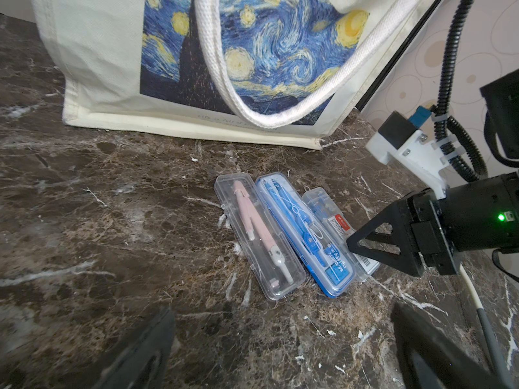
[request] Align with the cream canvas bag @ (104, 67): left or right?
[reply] Looks like left.
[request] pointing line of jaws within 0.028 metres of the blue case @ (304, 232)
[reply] No.
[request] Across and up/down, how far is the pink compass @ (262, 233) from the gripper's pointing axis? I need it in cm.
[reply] The sideways and vertical offset from the gripper's axis to the pink compass @ (262, 233) is 2 centimetres to the left and 5 centimetres down.
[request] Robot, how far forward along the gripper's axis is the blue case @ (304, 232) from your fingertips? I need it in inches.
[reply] Roughly 6 inches ahead of the tips.
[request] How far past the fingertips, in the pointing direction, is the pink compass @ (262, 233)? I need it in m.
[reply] Approx. 0.12 metres.
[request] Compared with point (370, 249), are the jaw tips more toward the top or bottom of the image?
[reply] The jaw tips are closer to the bottom edge than point (370, 249).
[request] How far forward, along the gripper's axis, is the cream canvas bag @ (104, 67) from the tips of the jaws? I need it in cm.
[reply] It's 15 centimetres.
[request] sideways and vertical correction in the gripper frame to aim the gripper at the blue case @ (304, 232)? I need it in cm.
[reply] The alignment correction needed for the blue case @ (304, 232) in gripper coordinates is 3 centimetres to the right and 6 centimetres down.
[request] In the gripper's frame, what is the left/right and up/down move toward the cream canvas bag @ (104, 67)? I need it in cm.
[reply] The gripper should go 15 centimetres to the left and 9 centimetres up.
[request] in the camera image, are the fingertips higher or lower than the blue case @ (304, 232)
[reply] In the camera image, the fingertips appear lower than the blue case @ (304, 232).
